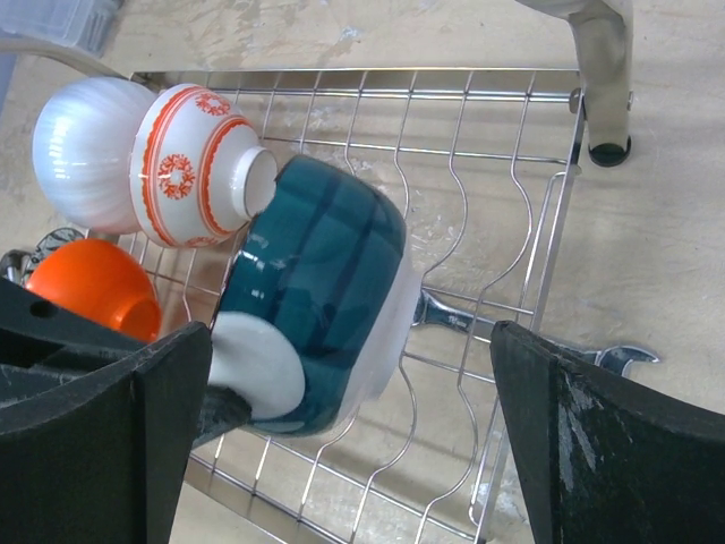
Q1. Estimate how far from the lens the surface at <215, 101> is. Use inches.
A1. 12.7 in or so.

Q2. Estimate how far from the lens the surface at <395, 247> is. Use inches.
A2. 6.6 in or so.

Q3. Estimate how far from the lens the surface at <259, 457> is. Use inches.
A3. 15.0 in or so.

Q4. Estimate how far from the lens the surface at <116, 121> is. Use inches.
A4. 12.1 in or so.

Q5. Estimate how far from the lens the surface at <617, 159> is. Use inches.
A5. 11.6 in or so.

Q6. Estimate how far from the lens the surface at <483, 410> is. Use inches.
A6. 12.2 in or so.

